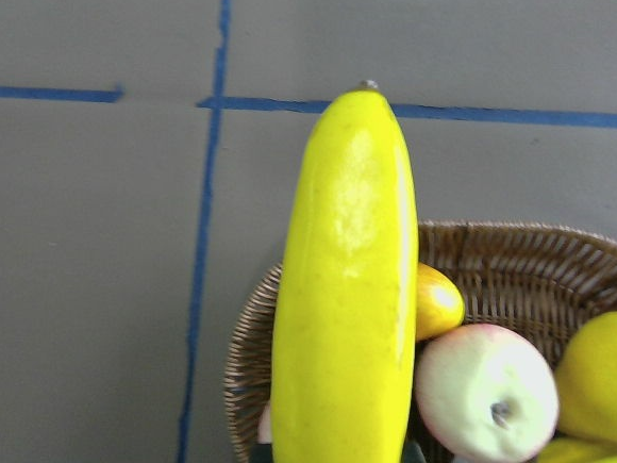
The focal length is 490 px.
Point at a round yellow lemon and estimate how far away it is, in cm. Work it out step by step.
Pixel: (590, 373)
Opposite edges: (590, 319), (590, 439)
Span in pixels = 439 − 319 = 120 px
True span ≈ 7.0 cm
Distance from the camera = focal length × true span / span in pixels = 490 × 7.0 / 120 = 28.6 cm
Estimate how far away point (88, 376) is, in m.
0.41
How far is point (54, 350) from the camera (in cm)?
42.0
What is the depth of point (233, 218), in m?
0.40
